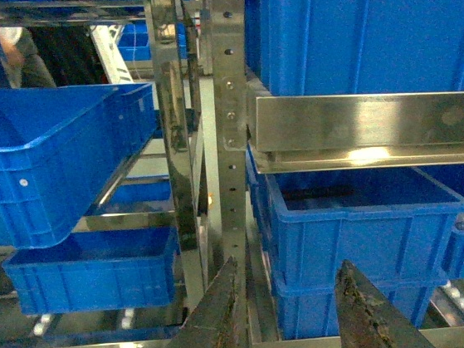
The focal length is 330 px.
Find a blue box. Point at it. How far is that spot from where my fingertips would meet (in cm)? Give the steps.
Where the fingertips would meet: at (270, 266), depth ~ 10.1 cm
Blue box: at (98, 271), depth ~ 87.1 cm
Forward = object depth - fingertip depth = 87.1 - 10.1 = 77.0 cm
Right of the fingertips ~ -38.2 cm
Down from the fingertips ~ 18.8 cm
Straight-line distance = sqrt(forward**2 + right**2 + down**2) = sqrt(77.0**2 + (-38.2)**2 + 18.8**2) = 88.0 cm
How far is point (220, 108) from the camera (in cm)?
53.4
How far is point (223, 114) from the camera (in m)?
0.542
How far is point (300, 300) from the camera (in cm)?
68.7
